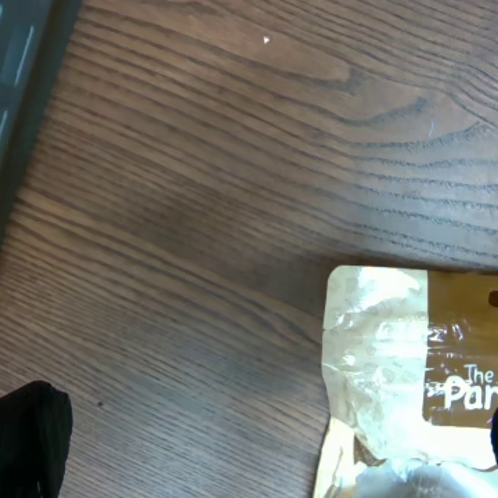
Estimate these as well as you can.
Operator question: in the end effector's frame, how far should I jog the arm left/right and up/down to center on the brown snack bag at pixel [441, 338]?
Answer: The sideways and vertical offset from the gripper's axis to the brown snack bag at pixel [441, 338] is 7.1 cm to the right and 4.4 cm down.
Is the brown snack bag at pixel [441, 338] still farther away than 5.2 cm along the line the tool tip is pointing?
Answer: yes
